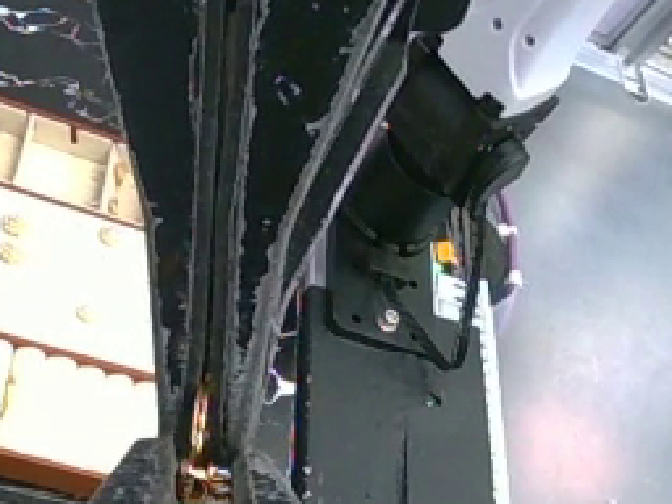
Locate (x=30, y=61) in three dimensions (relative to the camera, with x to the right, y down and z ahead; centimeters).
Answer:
(-18.7, -11.6, 62.1)

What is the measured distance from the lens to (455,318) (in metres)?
0.656

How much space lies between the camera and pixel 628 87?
3.050ft

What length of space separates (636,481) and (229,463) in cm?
55.7

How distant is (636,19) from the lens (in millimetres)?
939

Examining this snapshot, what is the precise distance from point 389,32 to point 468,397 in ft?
1.568

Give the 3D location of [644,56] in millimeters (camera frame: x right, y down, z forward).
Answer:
(270, -171, 959)

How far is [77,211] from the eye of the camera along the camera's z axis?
1.773ft

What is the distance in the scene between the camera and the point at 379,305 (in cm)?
62.5

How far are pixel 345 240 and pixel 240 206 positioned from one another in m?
0.511

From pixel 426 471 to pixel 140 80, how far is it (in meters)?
0.477

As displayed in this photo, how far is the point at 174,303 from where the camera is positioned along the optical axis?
138 millimetres

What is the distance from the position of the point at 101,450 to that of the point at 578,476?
1.009ft

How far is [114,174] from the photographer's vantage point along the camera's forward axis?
0.579m

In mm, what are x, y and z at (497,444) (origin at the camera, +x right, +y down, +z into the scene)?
(94, 115, 613)

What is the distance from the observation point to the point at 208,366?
143 mm

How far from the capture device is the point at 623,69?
3.096 feet
